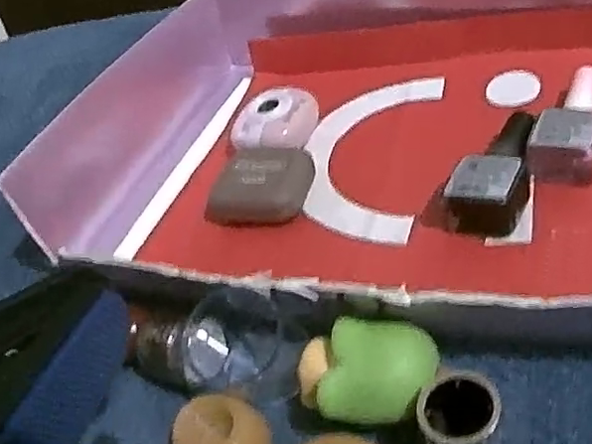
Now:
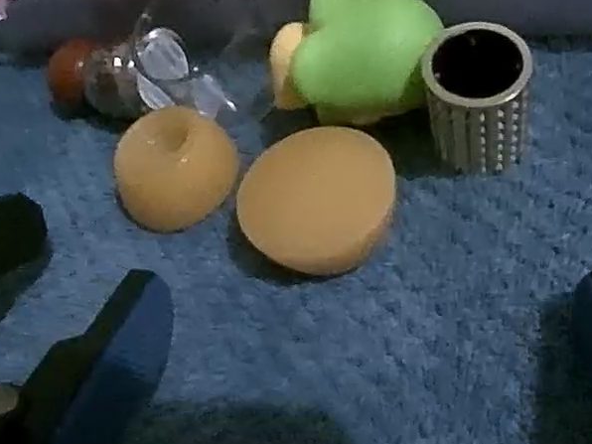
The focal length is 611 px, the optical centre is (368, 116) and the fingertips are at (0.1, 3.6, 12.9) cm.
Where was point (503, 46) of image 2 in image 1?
[480, 392]
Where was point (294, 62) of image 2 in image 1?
[318, 387]
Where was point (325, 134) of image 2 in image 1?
[341, 441]
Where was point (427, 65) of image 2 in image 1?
[421, 406]
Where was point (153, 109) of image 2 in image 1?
[200, 388]
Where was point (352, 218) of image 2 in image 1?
out of view
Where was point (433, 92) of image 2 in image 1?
[423, 431]
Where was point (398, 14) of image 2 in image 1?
[402, 349]
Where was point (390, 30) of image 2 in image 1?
[395, 364]
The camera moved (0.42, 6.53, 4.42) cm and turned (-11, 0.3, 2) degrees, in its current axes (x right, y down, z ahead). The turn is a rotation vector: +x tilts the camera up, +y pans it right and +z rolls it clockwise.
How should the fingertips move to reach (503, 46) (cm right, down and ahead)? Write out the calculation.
Match in image 1: (480, 392)
Lens distortion: too large to triangulate
Estimated depth ~ 14.2 cm
Right of the camera = (x - centre x) * depth / focal length = (503 - 368) * 14.2 / 611 = 3.1 cm
Down from the camera = (y - centre y) * depth / focal length = (46 - 116) * 14.2 / 611 = -1.6 cm
Offset = (right, down, depth) - fingertips = (3.1, -1.6, 14.2) - (0.1, 3.6, 12.9) = (3.0, -5.2, 1.3) cm
If I closed now, would that point be between the fingertips? no
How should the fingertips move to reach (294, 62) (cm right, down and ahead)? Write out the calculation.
Match in image 1: (318, 387)
Lens distortion: too large to triangulate
Estimated depth ~ 15.2 cm
Right of the camera = (x - centre x) * depth / focal length = (294 - 368) * 15.2 / 611 = -1.8 cm
Down from the camera = (y - centre y) * depth / focal length = (62 - 116) * 15.2 / 611 = -1.3 cm
Offset = (right, down, depth) - fingertips = (-1.8, -1.3, 15.2) - (0.1, 3.6, 12.9) = (-1.9, -4.9, 2.3) cm
If I closed now, would that point be between the fingertips? no
